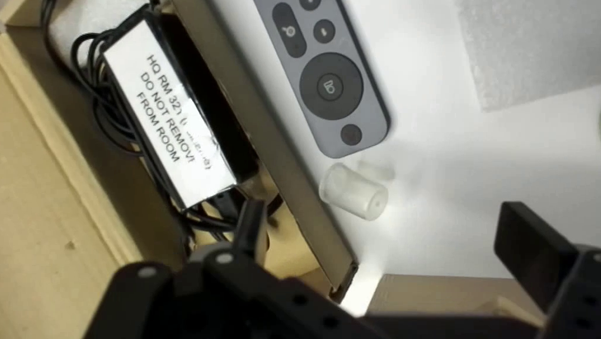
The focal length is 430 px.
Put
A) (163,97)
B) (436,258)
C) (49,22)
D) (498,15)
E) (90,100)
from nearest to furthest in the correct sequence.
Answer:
1. (498,15)
2. (163,97)
3. (436,258)
4. (49,22)
5. (90,100)

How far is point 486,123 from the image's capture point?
0.755 ft

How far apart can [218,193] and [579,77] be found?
0.637 ft

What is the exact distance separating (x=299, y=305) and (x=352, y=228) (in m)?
0.19

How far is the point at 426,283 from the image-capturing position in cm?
26.3

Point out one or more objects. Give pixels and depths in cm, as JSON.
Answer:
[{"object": "lid", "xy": [353, 190], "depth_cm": 27.1}]

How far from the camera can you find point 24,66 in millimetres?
288

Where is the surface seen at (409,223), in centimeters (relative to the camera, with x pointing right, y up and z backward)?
(6.7, -3.3, -26.5)

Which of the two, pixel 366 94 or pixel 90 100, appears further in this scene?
pixel 90 100

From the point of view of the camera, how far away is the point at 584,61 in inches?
7.97

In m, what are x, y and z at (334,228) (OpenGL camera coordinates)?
(0.022, -0.038, -0.279)

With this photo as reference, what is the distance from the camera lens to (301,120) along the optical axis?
0.27m

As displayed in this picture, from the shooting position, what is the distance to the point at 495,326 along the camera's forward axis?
0.09 metres

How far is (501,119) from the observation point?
0.744 ft

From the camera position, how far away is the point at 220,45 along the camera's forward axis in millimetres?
260

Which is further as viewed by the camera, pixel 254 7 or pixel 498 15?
pixel 254 7

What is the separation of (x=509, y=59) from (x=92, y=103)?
0.26m

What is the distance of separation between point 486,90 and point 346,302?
16.6 centimetres
